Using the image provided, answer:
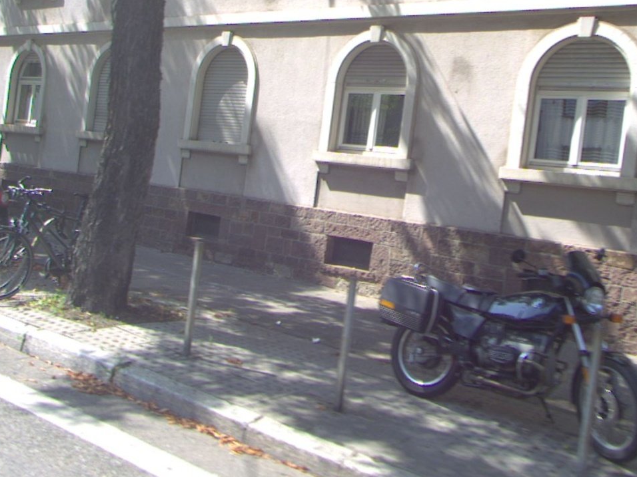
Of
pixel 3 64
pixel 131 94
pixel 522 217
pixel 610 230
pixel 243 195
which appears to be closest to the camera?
pixel 131 94

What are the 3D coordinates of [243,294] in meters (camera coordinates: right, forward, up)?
(-0.94, 8.49, -0.67)

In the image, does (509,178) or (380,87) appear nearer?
(509,178)

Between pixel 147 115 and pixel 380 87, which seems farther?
pixel 380 87

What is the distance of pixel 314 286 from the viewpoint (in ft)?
32.2

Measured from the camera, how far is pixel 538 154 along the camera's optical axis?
28.5 feet

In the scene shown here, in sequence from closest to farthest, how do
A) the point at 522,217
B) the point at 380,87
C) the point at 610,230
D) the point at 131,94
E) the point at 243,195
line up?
the point at 131,94
the point at 610,230
the point at 522,217
the point at 380,87
the point at 243,195

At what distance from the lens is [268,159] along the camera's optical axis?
35.4 feet

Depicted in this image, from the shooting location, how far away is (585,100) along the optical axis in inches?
315

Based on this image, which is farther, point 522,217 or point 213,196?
point 213,196

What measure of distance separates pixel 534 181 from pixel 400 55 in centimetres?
281

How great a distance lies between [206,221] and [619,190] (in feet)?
23.0

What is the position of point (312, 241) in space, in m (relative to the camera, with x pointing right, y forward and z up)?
(-0.09, 10.16, -0.04)

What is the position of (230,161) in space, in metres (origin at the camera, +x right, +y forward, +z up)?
(-1.51, 11.35, 1.28)

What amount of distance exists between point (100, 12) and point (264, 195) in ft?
19.2

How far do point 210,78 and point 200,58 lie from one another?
38 cm

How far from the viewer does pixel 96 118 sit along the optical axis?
13.7 metres

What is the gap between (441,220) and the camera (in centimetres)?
896

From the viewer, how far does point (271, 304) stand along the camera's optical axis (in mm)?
8024

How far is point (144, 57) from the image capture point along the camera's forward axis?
623 centimetres

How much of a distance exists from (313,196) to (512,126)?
3.28 meters

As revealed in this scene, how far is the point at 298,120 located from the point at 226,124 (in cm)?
167

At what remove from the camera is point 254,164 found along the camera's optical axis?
1096 cm
